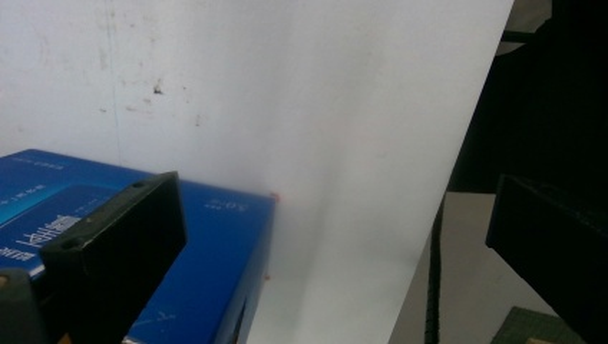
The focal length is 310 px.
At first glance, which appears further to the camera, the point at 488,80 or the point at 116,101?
the point at 488,80

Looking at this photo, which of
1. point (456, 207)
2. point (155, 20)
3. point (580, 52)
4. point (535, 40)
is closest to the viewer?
point (155, 20)

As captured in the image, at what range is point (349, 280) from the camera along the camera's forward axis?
0.32m

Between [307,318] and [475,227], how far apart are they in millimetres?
843

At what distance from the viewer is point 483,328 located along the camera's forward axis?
1130mm

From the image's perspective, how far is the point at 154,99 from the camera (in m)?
0.27

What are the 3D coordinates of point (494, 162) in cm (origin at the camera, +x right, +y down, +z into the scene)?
(23.2, -1.2, 37.8)

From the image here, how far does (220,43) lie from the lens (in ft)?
0.80

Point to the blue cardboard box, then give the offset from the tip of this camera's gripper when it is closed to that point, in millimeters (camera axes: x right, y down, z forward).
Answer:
[208, 273], offset (-69, 56, 81)

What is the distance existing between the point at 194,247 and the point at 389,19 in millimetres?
213

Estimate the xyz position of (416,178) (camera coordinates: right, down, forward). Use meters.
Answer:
(0.097, 0.005, 0.268)

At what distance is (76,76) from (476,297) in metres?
1.26

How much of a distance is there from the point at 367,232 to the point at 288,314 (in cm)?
13.4

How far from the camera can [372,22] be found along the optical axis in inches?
8.93

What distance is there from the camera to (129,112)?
27.3cm

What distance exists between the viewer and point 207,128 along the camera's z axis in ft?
0.89

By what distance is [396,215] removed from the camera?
0.928 ft

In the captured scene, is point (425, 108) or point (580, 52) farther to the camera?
point (580, 52)
